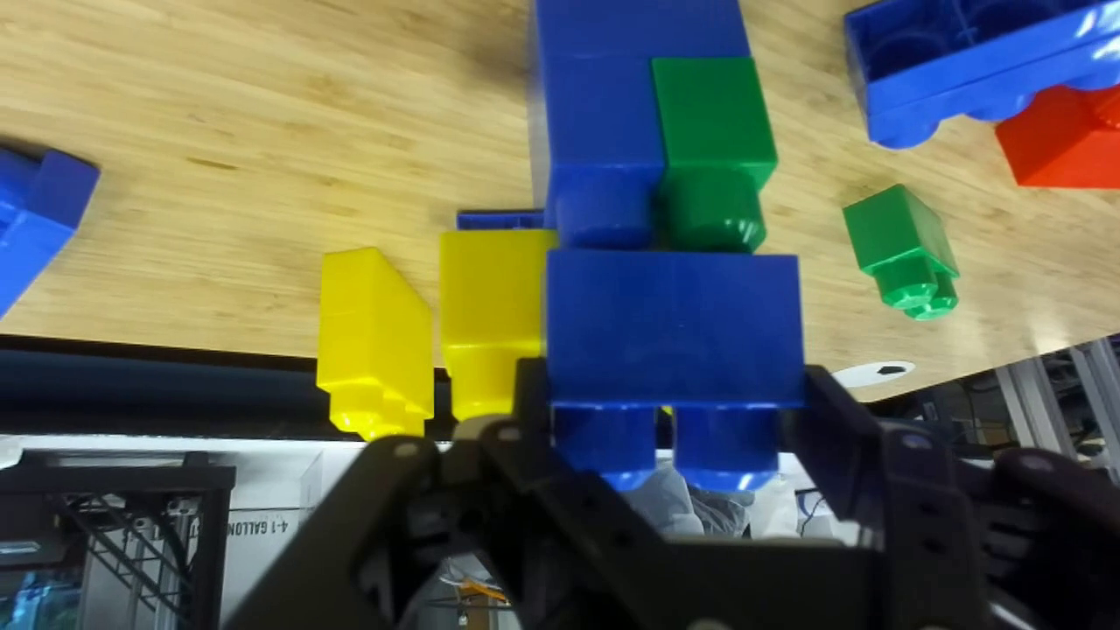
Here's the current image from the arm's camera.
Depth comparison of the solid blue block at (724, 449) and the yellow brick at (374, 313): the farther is the yellow brick.
